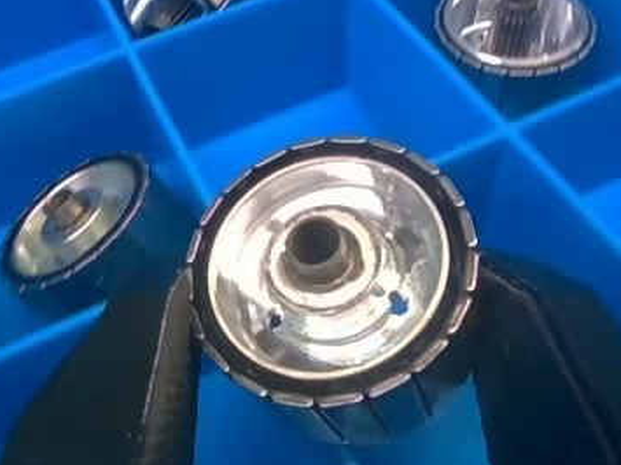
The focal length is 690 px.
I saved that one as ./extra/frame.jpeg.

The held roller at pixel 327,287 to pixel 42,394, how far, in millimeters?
40 mm
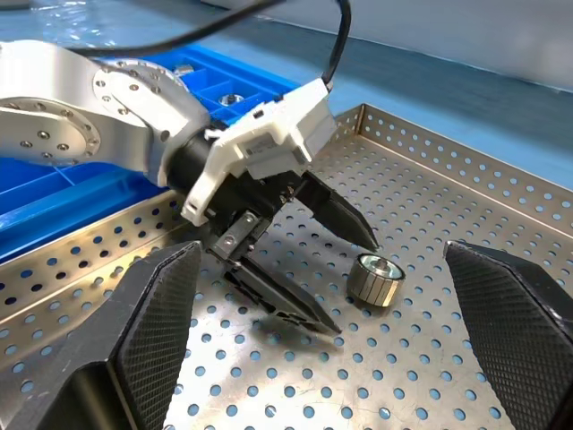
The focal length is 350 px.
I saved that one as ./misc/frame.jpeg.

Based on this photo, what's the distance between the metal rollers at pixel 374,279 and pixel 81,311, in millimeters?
187 mm
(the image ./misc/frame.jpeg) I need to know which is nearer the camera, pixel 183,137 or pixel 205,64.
pixel 183,137
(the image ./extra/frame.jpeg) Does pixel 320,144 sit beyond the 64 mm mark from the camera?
yes
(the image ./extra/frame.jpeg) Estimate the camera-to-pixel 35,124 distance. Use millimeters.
144 mm
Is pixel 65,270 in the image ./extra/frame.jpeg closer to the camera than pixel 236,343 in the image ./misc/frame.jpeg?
yes
